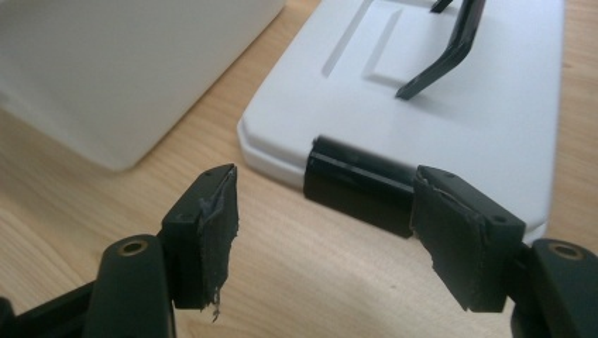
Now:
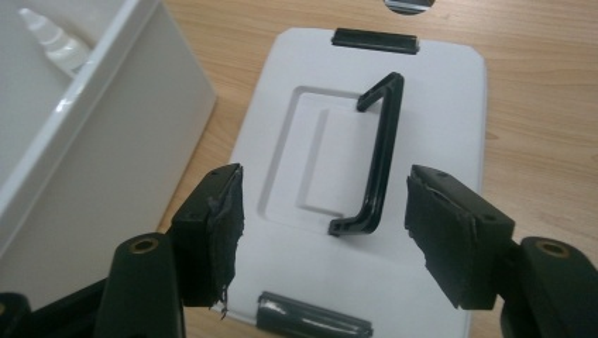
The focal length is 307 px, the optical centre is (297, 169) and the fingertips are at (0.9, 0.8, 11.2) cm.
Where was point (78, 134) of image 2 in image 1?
out of view
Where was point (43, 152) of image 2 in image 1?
out of view
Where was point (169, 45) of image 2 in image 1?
out of view
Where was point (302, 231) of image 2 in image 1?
[367, 94]
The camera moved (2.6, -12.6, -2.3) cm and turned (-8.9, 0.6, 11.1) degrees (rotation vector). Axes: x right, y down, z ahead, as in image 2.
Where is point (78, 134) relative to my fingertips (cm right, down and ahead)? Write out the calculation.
Match in image 1: out of view, so can't triangulate
Depth ≈ 15.1 cm
Right of the camera ≈ -10.9 cm
Down from the camera ≈ -1.8 cm
Offset = (right, down, depth) − fingertips = (-10.9, -1.8, 15.1) − (0.9, 0.8, 11.2) = (-11.8, -2.6, 3.9) cm
Would the fingertips close on that exact spot? no
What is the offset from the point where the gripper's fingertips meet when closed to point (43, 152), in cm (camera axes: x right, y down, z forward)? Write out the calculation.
Match in image 1: out of view, so can't triangulate
Depth ≈ 13.5 cm
Right of the camera = (x − centre x) × depth ÷ focal length = (43 − 297) × 13.5 ÷ 307 = -11.2 cm
Down from the camera = (y − centre y) × depth ÷ focal length = (152 − 169) × 13.5 ÷ 307 = -0.7 cm
Offset = (right, down, depth) − fingertips = (-11.2, -0.7, 13.5) − (0.9, 0.8, 11.2) = (-12.1, -1.5, 2.3) cm
Would the fingertips close on that exact spot? no
